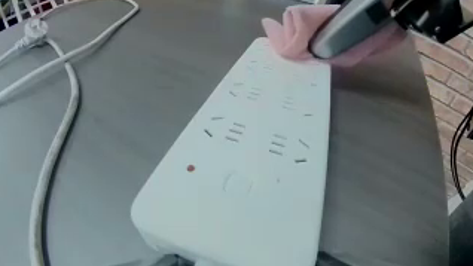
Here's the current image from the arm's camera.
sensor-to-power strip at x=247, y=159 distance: 0.12 m
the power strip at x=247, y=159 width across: 0.08 m
